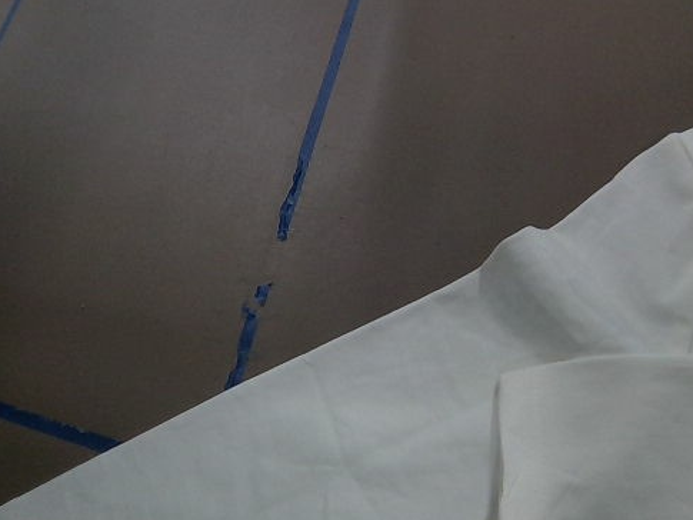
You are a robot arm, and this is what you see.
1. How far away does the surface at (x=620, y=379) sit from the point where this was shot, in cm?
28.9
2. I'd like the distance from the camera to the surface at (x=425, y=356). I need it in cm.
33.6
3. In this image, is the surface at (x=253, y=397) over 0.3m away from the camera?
Yes
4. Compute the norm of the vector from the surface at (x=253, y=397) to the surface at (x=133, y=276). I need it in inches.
5.4
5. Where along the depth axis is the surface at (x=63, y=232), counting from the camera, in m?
0.502
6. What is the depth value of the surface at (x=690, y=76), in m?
0.325
